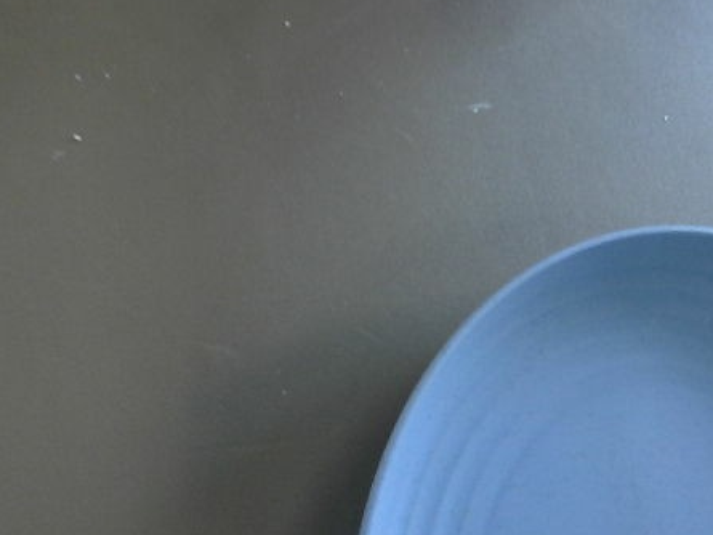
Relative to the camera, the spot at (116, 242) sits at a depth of 20.8 cm.
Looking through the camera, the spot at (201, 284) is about 21.3 cm away.
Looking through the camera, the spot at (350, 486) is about 21.4 cm away.
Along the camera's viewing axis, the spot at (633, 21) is 28.6 cm out.
